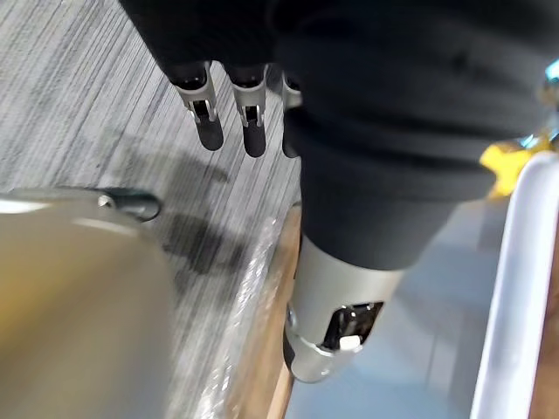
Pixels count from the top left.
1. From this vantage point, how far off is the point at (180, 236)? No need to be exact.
Approximately 530 mm.
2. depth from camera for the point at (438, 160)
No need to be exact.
I'd say 58 mm.
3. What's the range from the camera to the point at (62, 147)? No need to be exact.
The camera is 468 mm from the point at (62, 147).
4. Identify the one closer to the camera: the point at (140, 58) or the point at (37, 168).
The point at (37, 168).
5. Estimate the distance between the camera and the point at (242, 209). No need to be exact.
I'd say 585 mm.
